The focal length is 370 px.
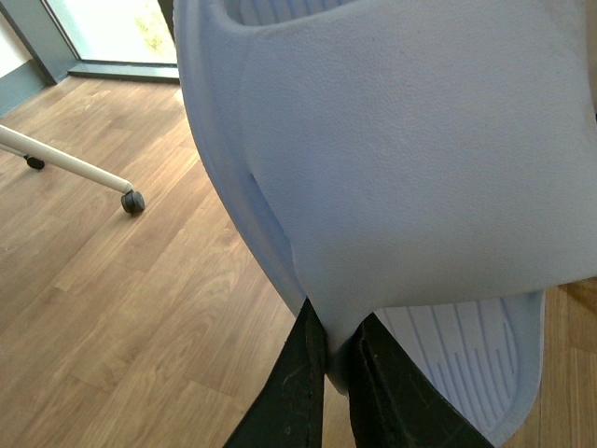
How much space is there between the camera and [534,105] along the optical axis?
0.078 metres

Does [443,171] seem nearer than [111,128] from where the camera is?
Yes

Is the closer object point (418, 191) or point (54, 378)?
point (418, 191)

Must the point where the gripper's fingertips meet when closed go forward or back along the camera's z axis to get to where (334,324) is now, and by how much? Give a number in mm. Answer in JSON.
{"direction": "back", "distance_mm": 23}

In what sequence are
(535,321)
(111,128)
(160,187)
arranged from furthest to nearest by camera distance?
(111,128)
(160,187)
(535,321)

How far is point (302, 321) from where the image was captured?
0.263ft

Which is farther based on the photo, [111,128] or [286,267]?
[111,128]

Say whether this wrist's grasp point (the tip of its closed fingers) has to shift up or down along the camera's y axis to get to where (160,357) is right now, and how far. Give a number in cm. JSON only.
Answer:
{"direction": "down", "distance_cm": 21.5}

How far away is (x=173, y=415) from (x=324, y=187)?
0.650 meters

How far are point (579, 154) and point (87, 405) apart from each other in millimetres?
775

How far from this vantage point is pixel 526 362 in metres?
0.140

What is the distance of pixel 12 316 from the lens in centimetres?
80.1

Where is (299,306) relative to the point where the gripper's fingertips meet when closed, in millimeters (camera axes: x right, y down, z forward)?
(-9, 0, 2)

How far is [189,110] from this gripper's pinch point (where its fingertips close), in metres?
0.067

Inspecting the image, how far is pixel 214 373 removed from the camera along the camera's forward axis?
64.0 centimetres

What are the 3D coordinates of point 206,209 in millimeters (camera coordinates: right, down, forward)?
(-231, -49, 938)

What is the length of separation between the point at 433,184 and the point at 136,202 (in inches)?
37.85

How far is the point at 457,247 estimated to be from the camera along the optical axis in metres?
0.078

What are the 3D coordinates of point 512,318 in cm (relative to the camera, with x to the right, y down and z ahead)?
(8.0, 3.4, 13.9)

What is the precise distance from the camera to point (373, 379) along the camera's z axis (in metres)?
0.068

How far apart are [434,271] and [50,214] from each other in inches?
46.70

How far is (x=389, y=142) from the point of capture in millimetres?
75

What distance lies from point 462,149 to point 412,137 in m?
0.011

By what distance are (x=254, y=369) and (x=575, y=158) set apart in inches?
24.67

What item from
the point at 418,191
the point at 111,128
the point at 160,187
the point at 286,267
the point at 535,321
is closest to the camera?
the point at 418,191

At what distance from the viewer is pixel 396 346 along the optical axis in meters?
0.076

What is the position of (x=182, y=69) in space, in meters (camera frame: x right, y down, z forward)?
(-0.032, -0.044, 0.101)
